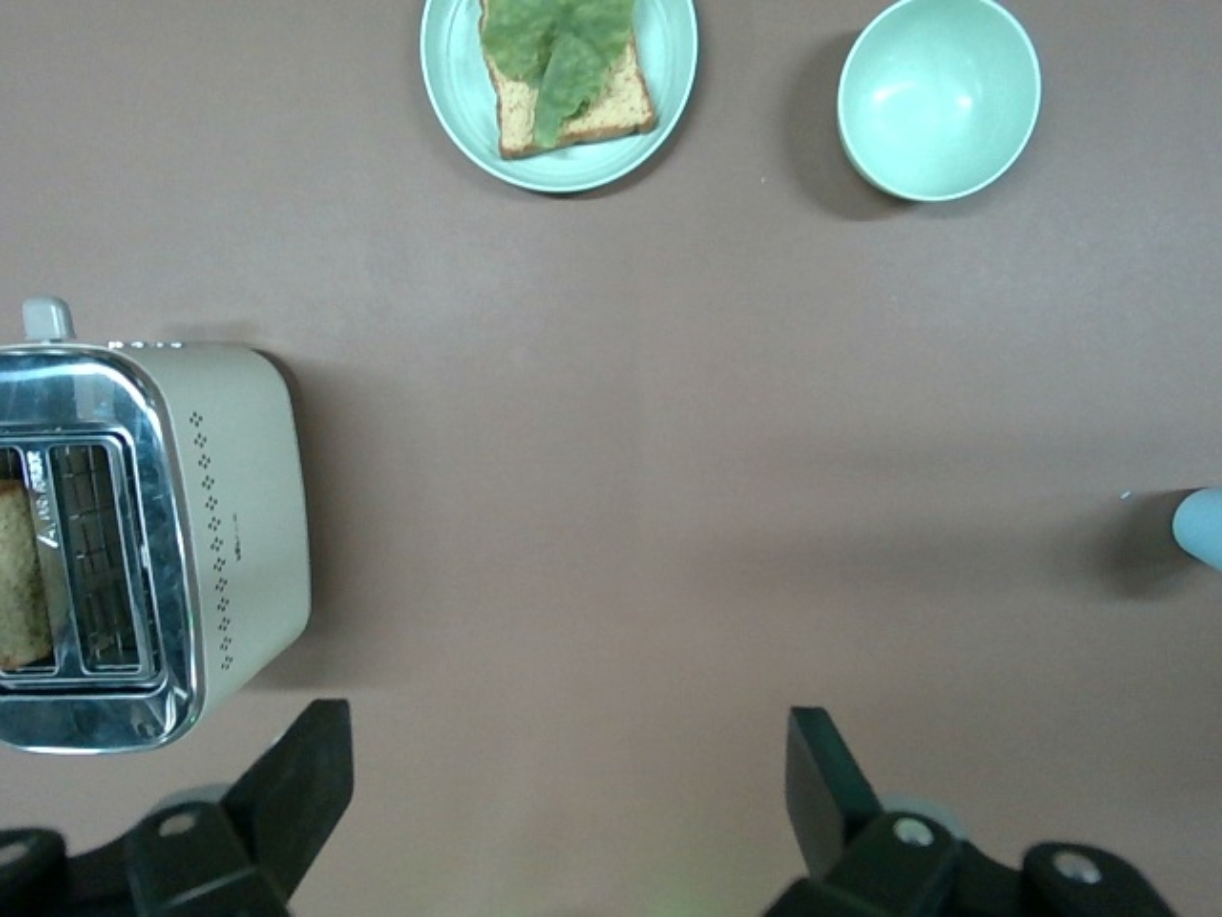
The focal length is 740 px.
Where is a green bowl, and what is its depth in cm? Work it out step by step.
Position in the image: (940, 81)
Opposite edges: (839, 100), (1039, 100)
Size in pixels = 1039 - 839 = 200 px
Physical size ≈ 13.2 cm
Depth = focal length · physical size / size in pixels = 740 · 13.2 / 200 = 48.8 cm
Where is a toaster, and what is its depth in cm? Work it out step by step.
Position in the image: (155, 545)
Opposite edges: (154, 342), (154, 747)
Size in pixels = 747 - 342 = 405 px
Physical size ≈ 25.4 cm
Depth = focal length · physical size / size in pixels = 740 · 25.4 / 405 = 46.4 cm
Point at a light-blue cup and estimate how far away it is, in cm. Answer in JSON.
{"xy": [1186, 520], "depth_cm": 56.6}
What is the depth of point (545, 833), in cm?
65.0
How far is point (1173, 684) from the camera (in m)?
0.610
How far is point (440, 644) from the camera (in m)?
0.624
